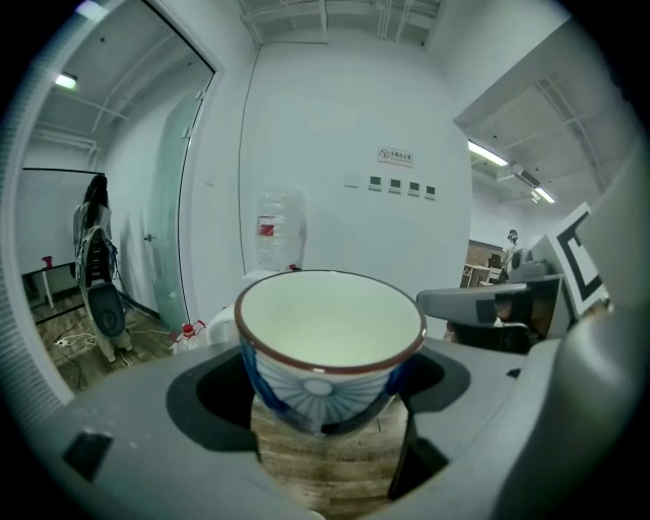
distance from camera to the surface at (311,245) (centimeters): 98.9
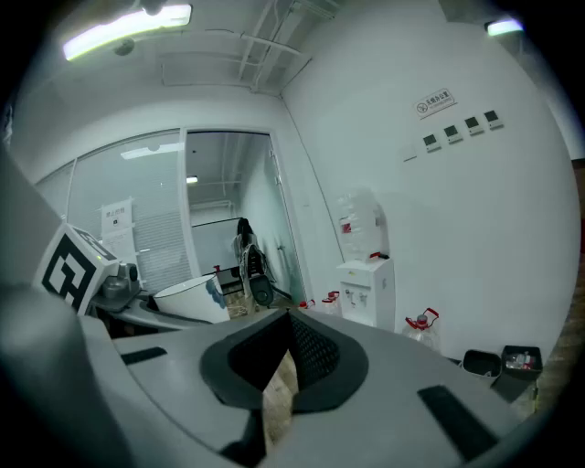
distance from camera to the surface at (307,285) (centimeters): 133.6
